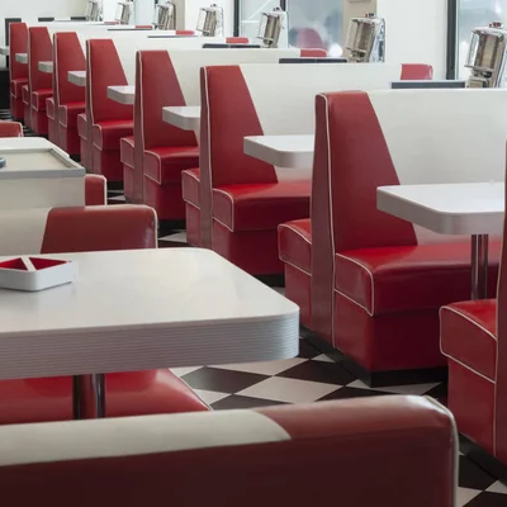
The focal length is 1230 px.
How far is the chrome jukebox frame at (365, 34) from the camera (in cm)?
693.8
